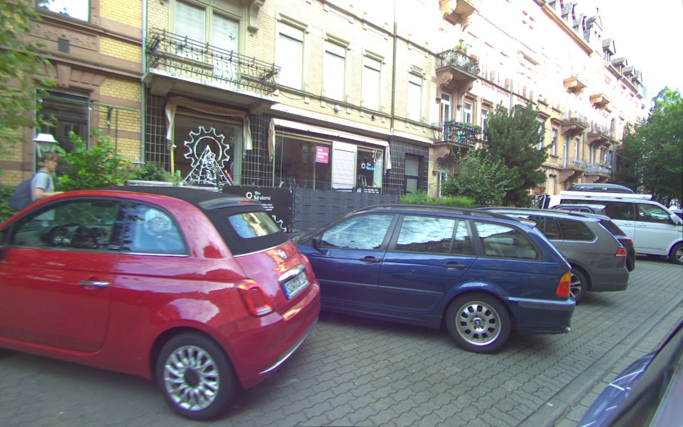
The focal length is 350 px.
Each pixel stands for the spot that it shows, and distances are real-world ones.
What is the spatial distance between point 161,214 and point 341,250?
206 centimetres

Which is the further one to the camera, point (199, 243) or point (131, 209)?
point (131, 209)

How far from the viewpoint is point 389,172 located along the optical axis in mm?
16207

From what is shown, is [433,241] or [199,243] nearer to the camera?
[199,243]

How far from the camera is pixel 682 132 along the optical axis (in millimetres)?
32246

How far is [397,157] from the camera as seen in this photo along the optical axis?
1647 centimetres

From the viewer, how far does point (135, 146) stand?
982 centimetres

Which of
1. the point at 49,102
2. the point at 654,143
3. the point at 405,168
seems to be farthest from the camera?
the point at 654,143

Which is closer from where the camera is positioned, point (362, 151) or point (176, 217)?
point (176, 217)

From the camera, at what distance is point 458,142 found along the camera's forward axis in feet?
59.0

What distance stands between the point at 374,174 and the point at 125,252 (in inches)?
565

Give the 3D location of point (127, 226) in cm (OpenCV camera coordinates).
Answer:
(-152, 12, 256)

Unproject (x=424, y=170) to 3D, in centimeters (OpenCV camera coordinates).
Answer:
(445, -191, 1787)

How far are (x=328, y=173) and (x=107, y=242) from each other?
46.5ft

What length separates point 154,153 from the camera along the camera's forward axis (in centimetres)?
1000

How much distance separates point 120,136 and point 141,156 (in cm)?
69

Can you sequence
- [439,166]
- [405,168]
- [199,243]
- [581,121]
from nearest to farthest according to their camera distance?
[199,243]
[405,168]
[439,166]
[581,121]

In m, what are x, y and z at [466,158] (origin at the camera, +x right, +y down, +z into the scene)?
(7.06, -2.66, 19.19)

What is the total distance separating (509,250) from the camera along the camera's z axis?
3825 mm

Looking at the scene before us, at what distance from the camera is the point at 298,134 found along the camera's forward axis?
520 inches

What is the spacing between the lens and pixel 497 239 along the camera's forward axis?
13.3 ft

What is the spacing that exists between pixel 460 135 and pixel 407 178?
4.50m

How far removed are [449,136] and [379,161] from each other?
416cm
